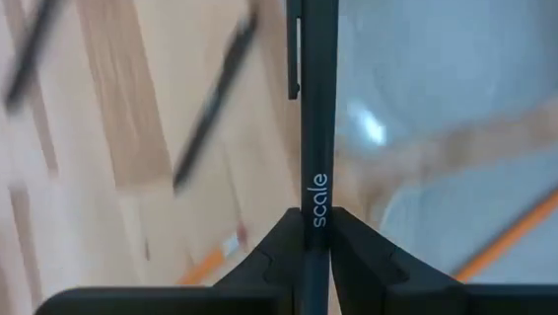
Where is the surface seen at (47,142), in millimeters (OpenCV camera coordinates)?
(-184, -12, 256)

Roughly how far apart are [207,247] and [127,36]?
6.98 inches

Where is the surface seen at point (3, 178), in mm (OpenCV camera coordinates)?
(-221, 17, 258)

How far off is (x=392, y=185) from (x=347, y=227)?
0.159m

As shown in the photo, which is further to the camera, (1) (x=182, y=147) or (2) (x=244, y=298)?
(1) (x=182, y=147)

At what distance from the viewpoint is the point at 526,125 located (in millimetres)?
227

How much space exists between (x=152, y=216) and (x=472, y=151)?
0.244m

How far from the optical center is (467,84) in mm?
231

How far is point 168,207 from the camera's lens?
0.803 feet

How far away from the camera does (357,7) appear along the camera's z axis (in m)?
0.242

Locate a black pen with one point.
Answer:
(319, 132)

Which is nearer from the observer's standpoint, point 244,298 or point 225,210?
point 244,298

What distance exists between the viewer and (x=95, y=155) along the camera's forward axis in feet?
0.827

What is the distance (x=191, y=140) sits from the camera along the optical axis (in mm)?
246

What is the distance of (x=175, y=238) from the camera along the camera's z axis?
24.3 centimetres

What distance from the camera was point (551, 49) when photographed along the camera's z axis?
22.9 cm

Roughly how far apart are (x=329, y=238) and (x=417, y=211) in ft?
0.509
